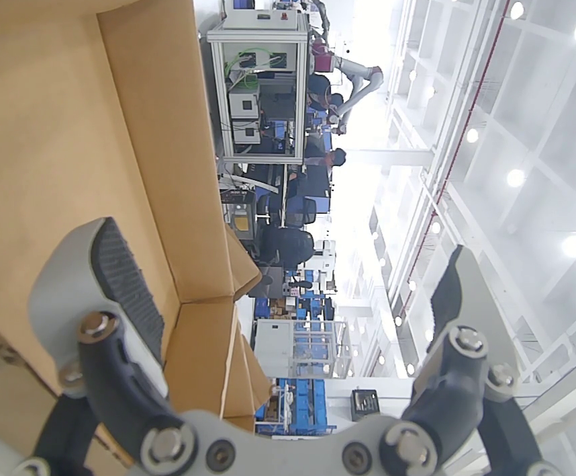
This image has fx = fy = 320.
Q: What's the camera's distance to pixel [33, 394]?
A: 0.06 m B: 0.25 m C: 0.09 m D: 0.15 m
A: D: 0.15 m
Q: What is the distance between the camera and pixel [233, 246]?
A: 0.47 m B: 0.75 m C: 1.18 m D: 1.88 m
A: A: 0.47 m
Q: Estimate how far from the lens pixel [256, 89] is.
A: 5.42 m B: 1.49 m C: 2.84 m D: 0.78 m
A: C: 2.84 m
